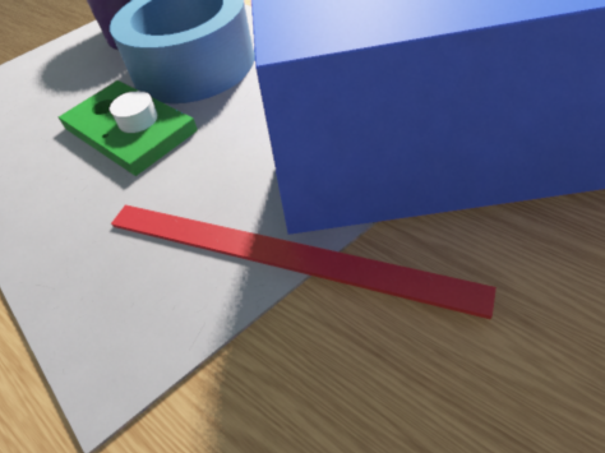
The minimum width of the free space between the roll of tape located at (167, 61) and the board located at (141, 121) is 0.2 in.
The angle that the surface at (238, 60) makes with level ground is 90 deg.
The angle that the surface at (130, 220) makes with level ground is 1 deg.
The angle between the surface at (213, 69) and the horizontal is 90 deg.
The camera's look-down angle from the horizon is 49 deg.
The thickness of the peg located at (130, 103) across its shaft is 1.2 in.
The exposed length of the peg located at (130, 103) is 0.6 in.
